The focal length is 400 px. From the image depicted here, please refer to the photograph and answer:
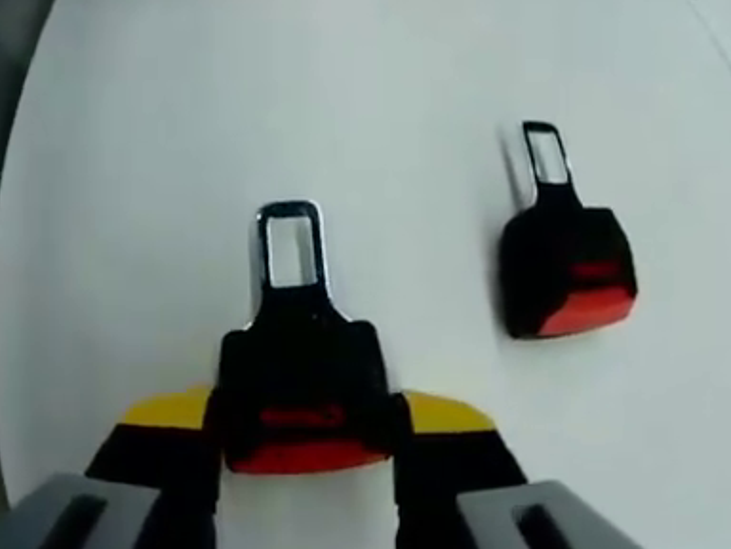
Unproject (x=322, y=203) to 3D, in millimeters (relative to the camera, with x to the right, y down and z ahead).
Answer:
(-15, -26, 144)

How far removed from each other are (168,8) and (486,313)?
20.5cm

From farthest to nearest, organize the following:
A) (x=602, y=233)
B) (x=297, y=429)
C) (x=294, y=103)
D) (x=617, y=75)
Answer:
1. (x=617, y=75)
2. (x=294, y=103)
3. (x=602, y=233)
4. (x=297, y=429)

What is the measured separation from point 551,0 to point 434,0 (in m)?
0.090

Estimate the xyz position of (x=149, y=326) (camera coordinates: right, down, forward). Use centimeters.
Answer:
(-7.4, 2.0, 12.5)

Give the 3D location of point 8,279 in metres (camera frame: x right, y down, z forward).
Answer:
(-0.143, 0.008, 0.116)

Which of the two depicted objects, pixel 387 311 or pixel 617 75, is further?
pixel 617 75

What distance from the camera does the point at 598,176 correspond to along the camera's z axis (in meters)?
0.167

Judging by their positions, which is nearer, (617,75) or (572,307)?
(572,307)

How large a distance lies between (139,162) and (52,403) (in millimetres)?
102

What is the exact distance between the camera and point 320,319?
12.7 cm

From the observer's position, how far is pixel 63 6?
145mm

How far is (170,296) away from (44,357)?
59 millimetres

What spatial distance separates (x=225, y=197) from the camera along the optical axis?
138 mm

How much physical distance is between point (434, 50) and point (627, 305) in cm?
13.9

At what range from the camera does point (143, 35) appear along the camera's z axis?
0.148 meters

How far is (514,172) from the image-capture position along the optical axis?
0.159 metres

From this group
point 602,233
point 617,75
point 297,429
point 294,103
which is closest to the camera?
point 297,429

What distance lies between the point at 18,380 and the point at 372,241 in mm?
150

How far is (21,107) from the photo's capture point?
5.12 inches

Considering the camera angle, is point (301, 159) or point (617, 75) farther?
point (617, 75)

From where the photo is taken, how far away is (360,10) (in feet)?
0.548

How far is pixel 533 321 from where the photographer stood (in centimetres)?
13.1
